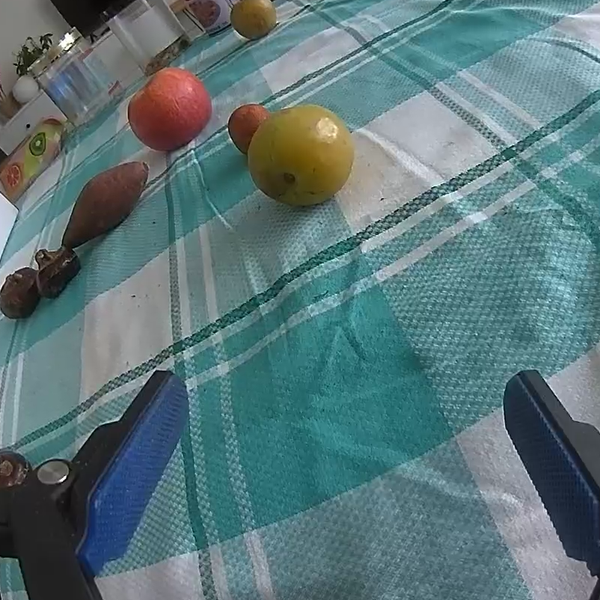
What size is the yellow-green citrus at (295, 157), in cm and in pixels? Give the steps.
Actual size ≈ 5.0 cm
Opposite edges: (249, 169), (351, 143)
Size in the image = sqrt((351 - 249)^2 + (169 - 143)^2) = 105 px
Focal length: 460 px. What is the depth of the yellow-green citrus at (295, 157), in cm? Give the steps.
Distance = focal length * actual size / size in the image = 460 * 5.0 / 105 = 21.9 cm
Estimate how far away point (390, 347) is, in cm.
16.1
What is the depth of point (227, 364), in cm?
18.7
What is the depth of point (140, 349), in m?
0.217
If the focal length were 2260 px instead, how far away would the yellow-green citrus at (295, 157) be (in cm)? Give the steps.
Distance = focal length * actual size / size in the image = 2260 * 5.0 / 105 = 107.6 cm
